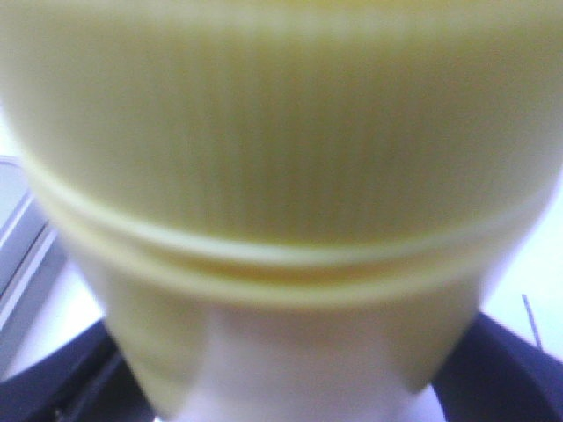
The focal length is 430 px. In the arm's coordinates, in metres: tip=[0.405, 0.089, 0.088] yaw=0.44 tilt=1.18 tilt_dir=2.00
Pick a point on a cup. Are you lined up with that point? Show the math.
Cup: pixel (290, 191)
Spot straight below the gripper: (290, 319)
Offset right in the picture ≈ 0.000 m
Offset up in the picture ≈ 0.000 m
Picture right, in the arm's axes = (cos(yaw), sin(yaw)) = (cos(0.44), sin(0.44)) = (0.905, 0.426)
Picture up, in the arm's axes = (-sin(yaw), cos(yaw)) = (-0.426, 0.905)
Move = offset right · picture right + offset up · picture up = 0.000 · (0.905, 0.426) + 0.000 · (-0.426, 0.905) = (0.000, 0.000) m
Goal = tip + move = (0.405, 0.089) + (0.000, 0.000) = (0.405, 0.089) m
Length of the move = √(0.000² + 0.000²) = 0.000 m
Lined up (within 0.02 m)? 0.000 < 0.02, so yes
